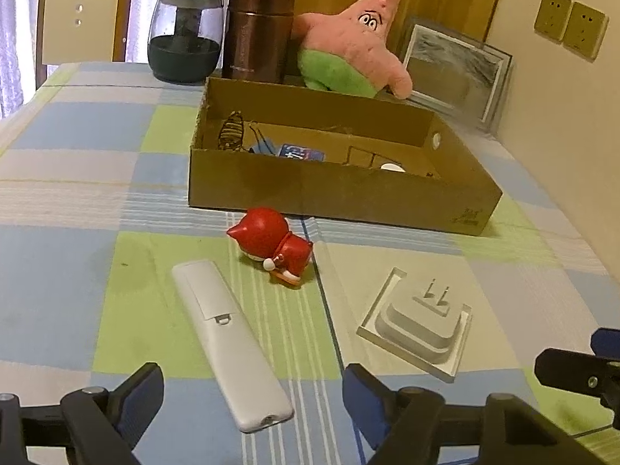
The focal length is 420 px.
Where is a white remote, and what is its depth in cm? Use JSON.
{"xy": [257, 402], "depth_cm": 25.2}
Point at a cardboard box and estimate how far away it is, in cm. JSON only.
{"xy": [445, 192], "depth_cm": 39.0}
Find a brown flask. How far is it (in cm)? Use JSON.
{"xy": [260, 6], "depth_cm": 55.9}
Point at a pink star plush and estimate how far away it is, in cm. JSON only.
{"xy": [353, 36], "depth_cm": 58.7}
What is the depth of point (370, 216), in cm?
41.2
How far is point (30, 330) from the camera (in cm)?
26.8
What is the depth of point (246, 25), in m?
0.58
